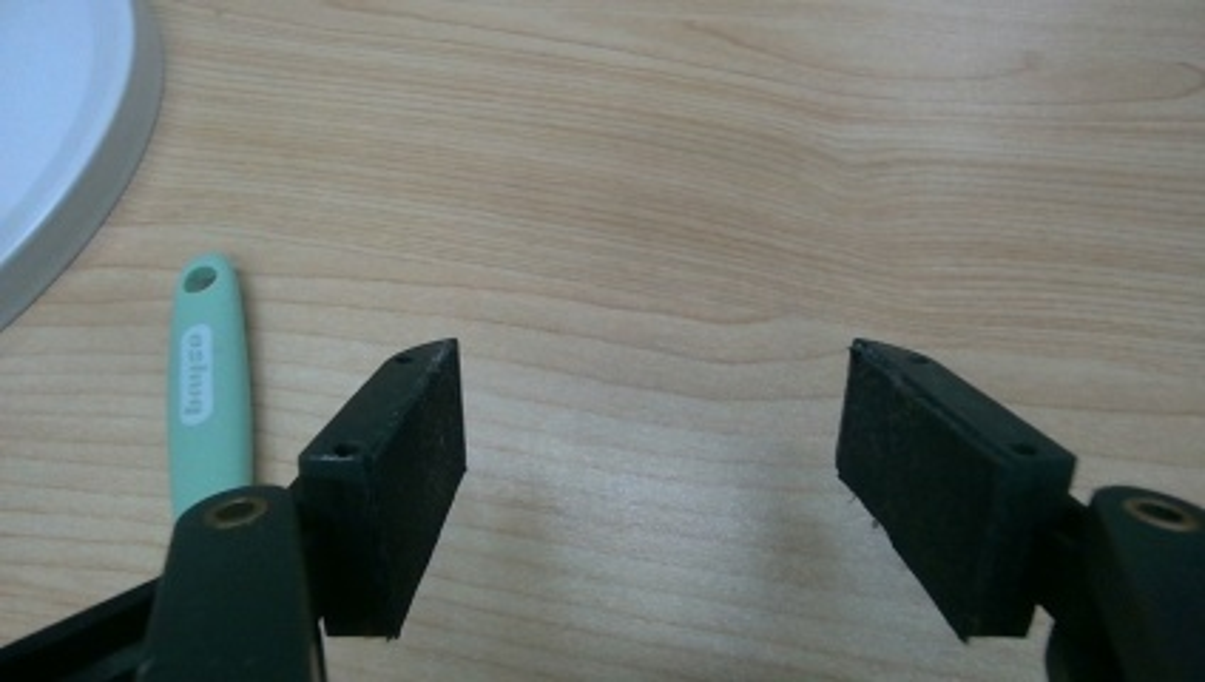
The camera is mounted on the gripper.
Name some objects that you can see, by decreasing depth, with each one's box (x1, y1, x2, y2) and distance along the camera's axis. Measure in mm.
white round plate: [0, 0, 162, 330], 173 mm
mint green utensil handle: [168, 253, 253, 517], 133 mm

